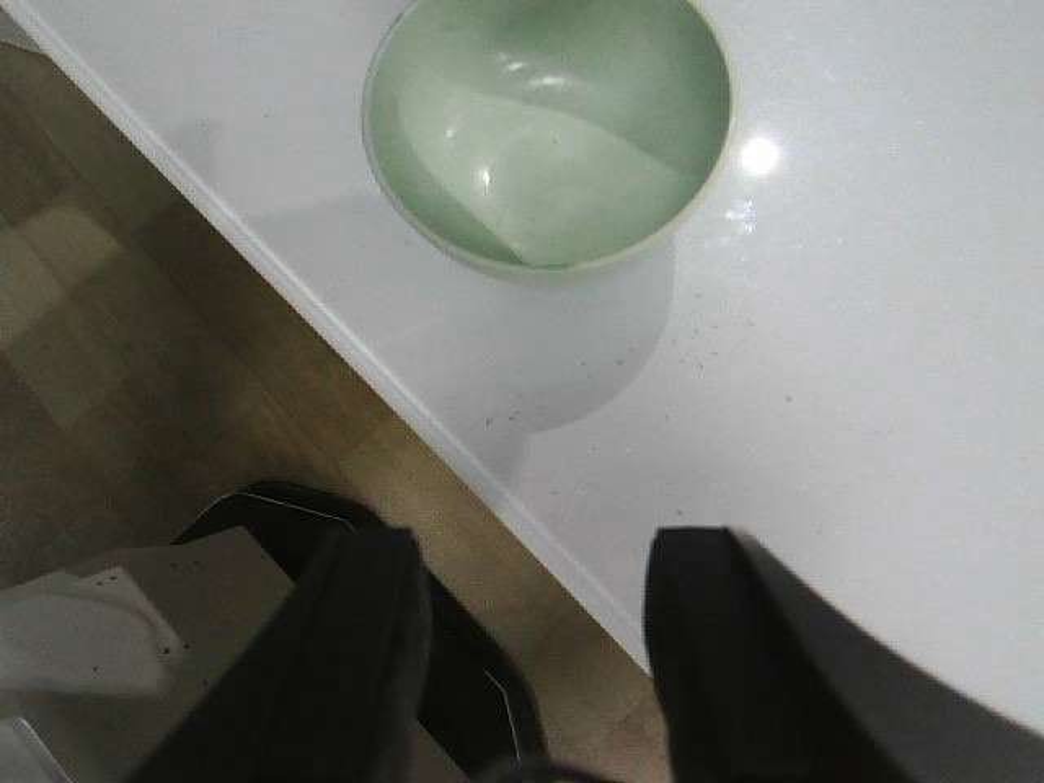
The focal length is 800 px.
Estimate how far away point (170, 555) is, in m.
0.821
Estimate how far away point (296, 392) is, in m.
1.232
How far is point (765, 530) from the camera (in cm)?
30.2
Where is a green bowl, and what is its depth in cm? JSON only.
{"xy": [542, 134], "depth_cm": 33.5}
